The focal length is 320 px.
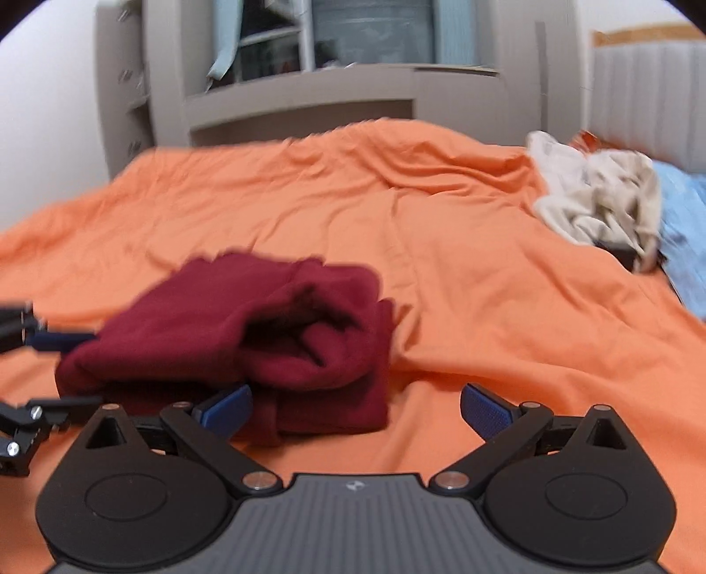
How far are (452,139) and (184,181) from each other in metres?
0.93

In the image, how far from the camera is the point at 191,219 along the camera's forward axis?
65.9 cm

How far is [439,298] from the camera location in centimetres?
34.2

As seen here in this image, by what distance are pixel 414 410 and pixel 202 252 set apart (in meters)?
0.44

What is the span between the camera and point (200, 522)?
0.04 meters

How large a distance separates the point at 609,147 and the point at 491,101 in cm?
76.4

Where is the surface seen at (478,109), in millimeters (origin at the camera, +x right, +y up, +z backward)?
(648, 1051, -1431)

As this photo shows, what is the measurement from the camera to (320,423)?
0.582ft

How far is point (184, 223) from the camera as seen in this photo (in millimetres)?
649

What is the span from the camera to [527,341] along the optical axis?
27.3cm

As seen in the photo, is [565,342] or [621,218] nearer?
[565,342]

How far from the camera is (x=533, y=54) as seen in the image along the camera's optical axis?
1176mm

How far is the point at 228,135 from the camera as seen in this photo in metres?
1.76

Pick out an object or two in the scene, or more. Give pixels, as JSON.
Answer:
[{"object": "folded garment", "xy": [247, 336]}]

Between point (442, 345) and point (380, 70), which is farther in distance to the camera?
point (380, 70)

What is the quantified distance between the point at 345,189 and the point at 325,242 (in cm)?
28.4

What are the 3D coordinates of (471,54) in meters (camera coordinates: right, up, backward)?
(0.739, 1.628, -1.551)
